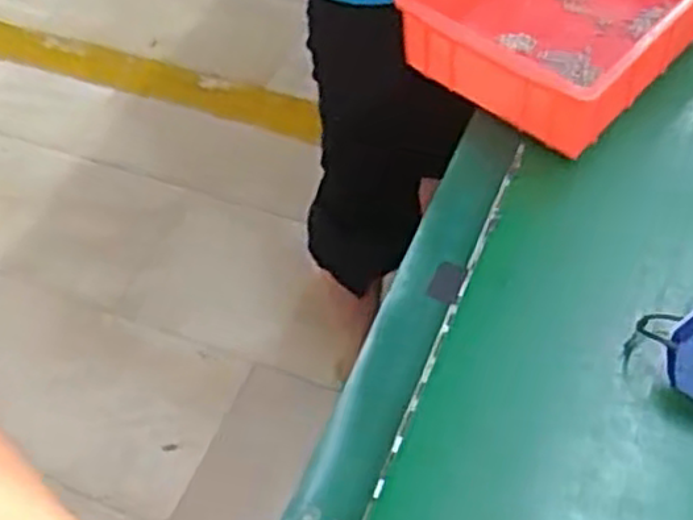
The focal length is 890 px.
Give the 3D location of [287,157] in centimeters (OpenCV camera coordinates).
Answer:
(-11.7, -20.5, 176.5)

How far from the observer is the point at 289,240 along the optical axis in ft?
5.278

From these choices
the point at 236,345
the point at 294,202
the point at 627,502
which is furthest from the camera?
the point at 294,202

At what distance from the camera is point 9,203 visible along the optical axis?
5.494 ft

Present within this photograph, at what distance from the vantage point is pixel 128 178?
1711 mm

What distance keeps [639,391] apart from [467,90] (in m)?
0.295

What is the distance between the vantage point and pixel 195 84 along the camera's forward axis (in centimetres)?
185.7

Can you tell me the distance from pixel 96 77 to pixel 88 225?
0.432 m

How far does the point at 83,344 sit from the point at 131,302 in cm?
10.3

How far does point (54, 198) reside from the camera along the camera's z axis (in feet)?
5.518

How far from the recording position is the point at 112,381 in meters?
1.473

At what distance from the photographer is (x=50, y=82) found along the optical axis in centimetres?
188.0

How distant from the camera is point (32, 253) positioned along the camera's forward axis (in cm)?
160.1

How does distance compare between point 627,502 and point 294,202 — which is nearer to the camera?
point 627,502

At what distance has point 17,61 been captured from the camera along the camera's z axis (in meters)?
1.932

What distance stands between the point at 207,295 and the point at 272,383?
8.33 inches

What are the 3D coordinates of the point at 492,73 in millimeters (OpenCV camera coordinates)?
(119, -153, 714)

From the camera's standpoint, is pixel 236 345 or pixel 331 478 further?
pixel 236 345

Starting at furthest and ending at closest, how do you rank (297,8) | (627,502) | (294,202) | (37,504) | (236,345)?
(297,8) > (294,202) > (236,345) > (627,502) > (37,504)

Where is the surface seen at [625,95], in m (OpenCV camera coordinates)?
(0.226, -0.134, 0.706)

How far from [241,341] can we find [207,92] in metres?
0.613

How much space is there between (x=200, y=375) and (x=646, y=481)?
1.008 metres

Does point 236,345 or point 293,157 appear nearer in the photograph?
point 236,345
